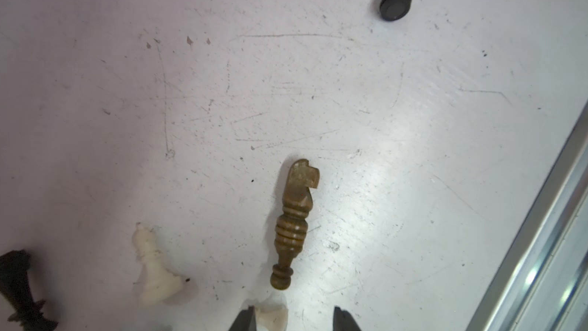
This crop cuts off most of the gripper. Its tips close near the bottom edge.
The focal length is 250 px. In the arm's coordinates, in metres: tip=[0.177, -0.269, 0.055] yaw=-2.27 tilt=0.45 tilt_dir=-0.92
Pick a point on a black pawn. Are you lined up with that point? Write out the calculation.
Black pawn: at (395, 4)
Where the gripper would land: (285, 287)
Error right in the image ≈ 0.057 m
Error up in the image ≈ 0.136 m
Image right, in the arm's axes = (cos(yaw), sin(yaw)) = (cos(-2.27), sin(-2.27)) = (-0.644, -0.765)
Image up, in the arm's axes = (-sin(yaw), cos(yaw)) = (0.765, -0.644)
Move = error right · image right + error up · image up = 0.057 · (-0.644, -0.765) + 0.136 · (0.765, -0.644) = (0.067, -0.131) m
Goal = tip + move = (0.177, -0.269) + (0.067, -0.131) = (0.244, -0.400) m
Length of the move = √(0.067² + (-0.131)²) = 0.147 m
Lined up (within 0.02 m)? 0.147 ≥ 0.02, so no
